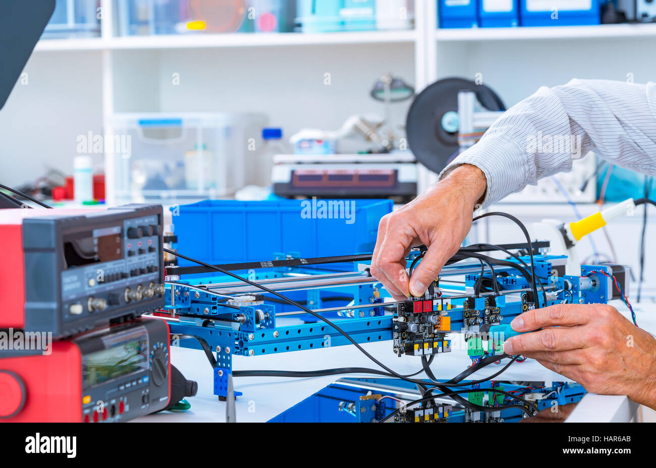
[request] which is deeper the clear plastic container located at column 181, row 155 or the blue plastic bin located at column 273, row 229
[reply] clear plastic container
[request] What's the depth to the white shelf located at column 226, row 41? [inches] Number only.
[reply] 99.5
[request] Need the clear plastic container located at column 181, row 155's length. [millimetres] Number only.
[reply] 390
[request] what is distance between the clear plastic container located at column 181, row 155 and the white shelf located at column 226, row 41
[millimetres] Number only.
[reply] 312
